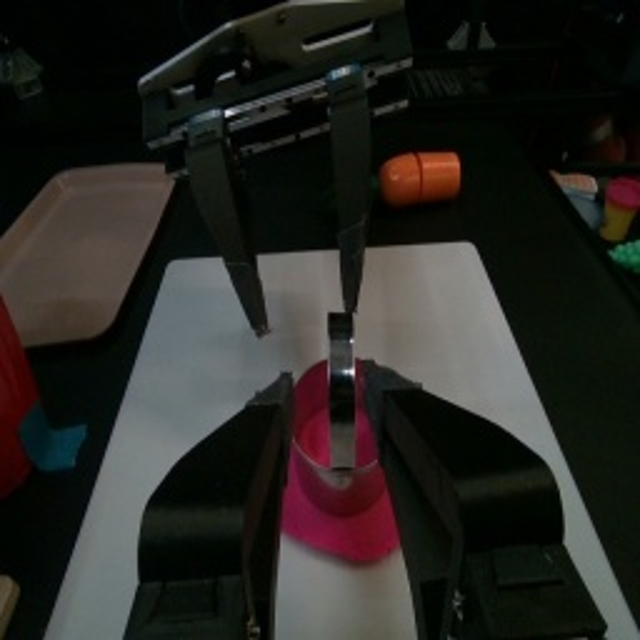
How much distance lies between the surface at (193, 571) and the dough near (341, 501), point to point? 13.0 cm.
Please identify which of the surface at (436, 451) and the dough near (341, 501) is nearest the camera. The surface at (436, 451).
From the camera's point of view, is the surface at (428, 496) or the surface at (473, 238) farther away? The surface at (473, 238).
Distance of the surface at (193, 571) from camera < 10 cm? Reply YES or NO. YES.
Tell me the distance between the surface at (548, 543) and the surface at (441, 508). 2.0 cm.
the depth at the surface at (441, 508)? 8.2 cm.
